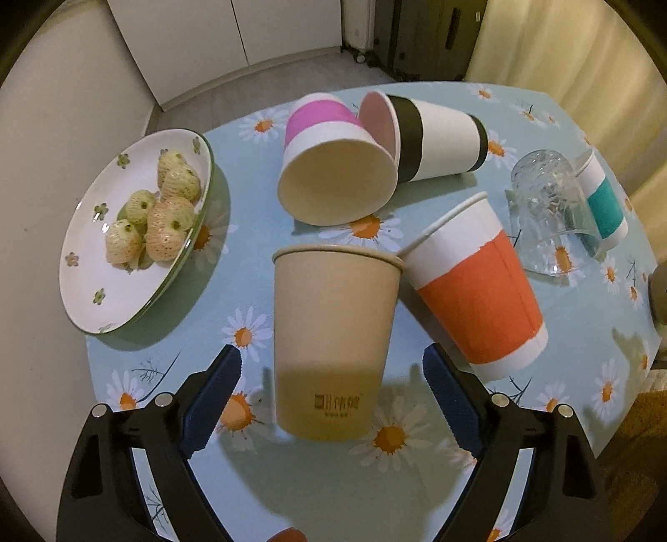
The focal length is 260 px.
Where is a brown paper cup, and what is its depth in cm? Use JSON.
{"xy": [337, 296], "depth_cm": 10.6}
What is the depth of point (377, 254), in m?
0.108
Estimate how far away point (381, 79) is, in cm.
91.1
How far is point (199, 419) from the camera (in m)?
0.068
